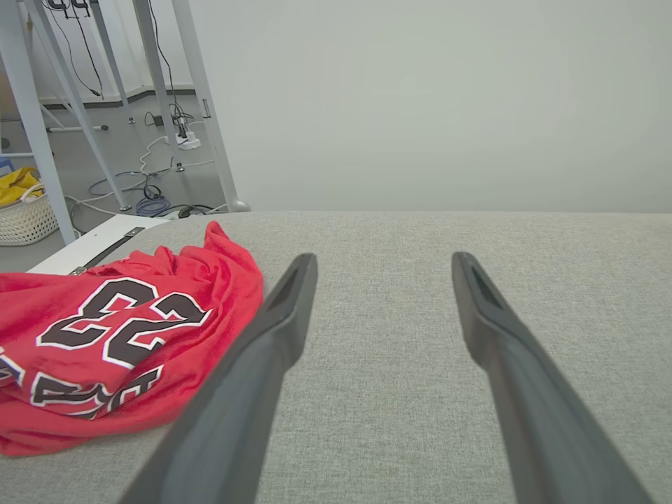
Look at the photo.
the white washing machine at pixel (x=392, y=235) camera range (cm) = Not in the image.
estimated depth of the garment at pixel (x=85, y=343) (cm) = 22.9
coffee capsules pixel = No coffee capsules in this image.
